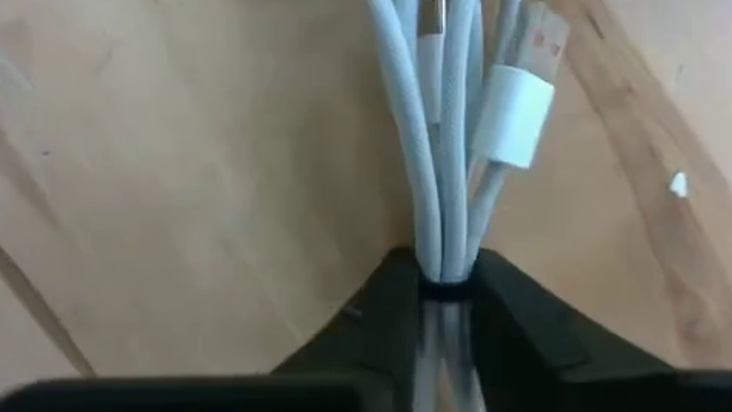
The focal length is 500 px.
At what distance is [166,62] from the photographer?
9.7 cm

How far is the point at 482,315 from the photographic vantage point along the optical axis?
0.094m

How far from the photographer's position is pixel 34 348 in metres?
0.104

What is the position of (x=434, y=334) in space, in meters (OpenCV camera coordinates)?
(0.013, 0.025, 0.097)

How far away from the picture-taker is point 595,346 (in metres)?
0.065

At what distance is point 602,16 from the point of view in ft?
0.328

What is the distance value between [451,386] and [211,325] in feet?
0.166

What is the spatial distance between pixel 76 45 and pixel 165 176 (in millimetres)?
28

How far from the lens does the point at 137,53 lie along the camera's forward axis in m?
0.096

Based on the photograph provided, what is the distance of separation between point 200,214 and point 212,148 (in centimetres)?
1.3

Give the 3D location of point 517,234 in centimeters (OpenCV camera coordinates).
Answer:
(3.3, 0.6, 10.8)

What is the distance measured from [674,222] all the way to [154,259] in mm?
114

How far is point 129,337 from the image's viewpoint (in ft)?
0.346

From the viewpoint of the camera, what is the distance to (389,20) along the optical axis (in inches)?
3.30

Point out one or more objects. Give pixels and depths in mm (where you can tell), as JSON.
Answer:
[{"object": "coiled white cable", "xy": [451, 85]}, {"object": "plug", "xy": [512, 116], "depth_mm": 91}]

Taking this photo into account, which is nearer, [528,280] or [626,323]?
[528,280]
